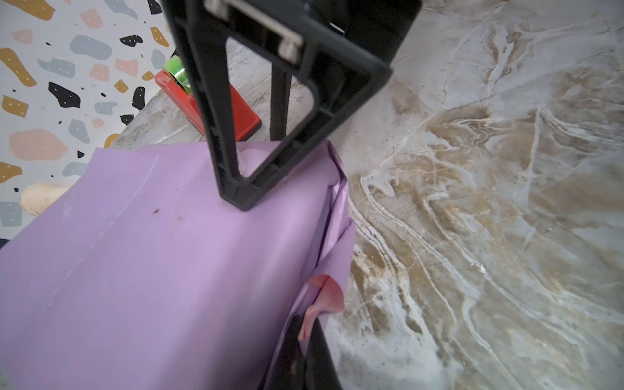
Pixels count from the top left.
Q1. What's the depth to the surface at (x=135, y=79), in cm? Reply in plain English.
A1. I'd say 47.5 centimeters.

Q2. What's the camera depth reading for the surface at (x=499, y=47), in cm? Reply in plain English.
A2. Around 20.0 centimeters.

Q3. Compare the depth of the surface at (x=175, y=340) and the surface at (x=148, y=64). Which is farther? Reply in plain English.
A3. I'd go with the surface at (x=148, y=64).

